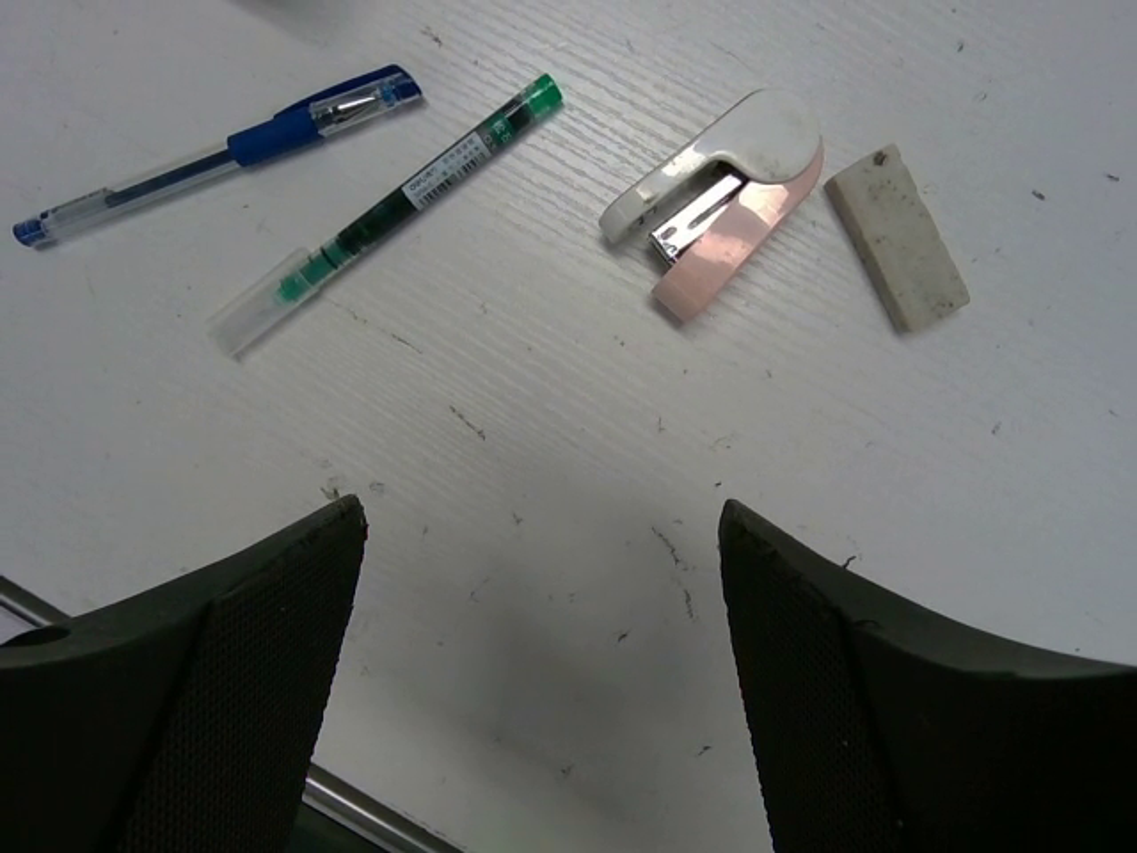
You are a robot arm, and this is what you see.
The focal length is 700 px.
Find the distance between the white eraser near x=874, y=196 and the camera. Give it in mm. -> 208 mm
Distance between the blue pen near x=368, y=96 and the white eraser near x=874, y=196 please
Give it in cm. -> 16.1 cm
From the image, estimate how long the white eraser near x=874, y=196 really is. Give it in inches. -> 2.1 in
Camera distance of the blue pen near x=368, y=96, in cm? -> 22.1 cm
